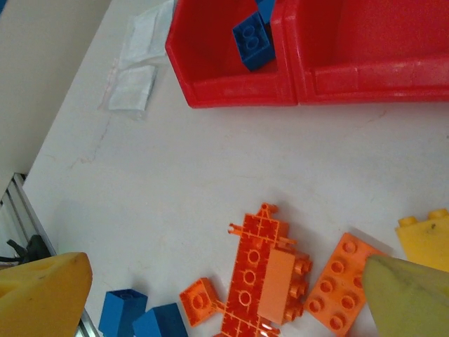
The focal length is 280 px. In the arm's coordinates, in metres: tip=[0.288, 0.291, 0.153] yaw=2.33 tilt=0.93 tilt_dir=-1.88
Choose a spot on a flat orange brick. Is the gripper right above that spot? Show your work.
Flat orange brick: pixel (337, 284)
Where the gripper would land: (325, 262)
Error right in the image ~ 0.007 m
Error up in the image ~ -0.015 m
Image right, in the arm's axes = (cos(yaw), sin(yaw)) = (cos(2.33), sin(2.33)) = (-0.688, 0.725)
Image up, in the arm's axes = (-sin(yaw), cos(yaw)) = (-0.725, -0.688)
Move = error right * image right + error up * image up = 0.007 * (-0.688, 0.725) + (-0.015) * (-0.725, -0.688) = (0.006, 0.015) m
Target = tip + move = (0.288, 0.291) + (0.006, 0.015) = (0.294, 0.306) m
Length of the move = sqrt(0.006**2 + 0.015**2) = 0.016 m
Lined up (within 0.02 m)? 0.016 < 0.02, so yes
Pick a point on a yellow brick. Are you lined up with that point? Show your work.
Yellow brick: pixel (428, 235)
Where the gripper would land: (325, 262)
Error right in the image ~ 0.063 m
Error up in the image ~ 0.014 m
Image right, in the arm's axes = (cos(yaw), sin(yaw)) = (cos(2.33), sin(2.33)) = (-0.688, 0.725)
Image up, in the arm's axes = (-sin(yaw), cos(yaw)) = (-0.725, -0.688)
Move = error right * image right + error up * image up = 0.063 * (-0.688, 0.725) + 0.014 * (-0.725, -0.688) = (-0.053, 0.036) m
Target = tip + move = (0.288, 0.291) + (-0.053, 0.036) = (0.235, 0.327) m
Length of the move = sqrt((-0.053)**2 + 0.036**2) = 0.064 m
Lined up (within 0.02 m)? 0.064 >= 0.02, so no
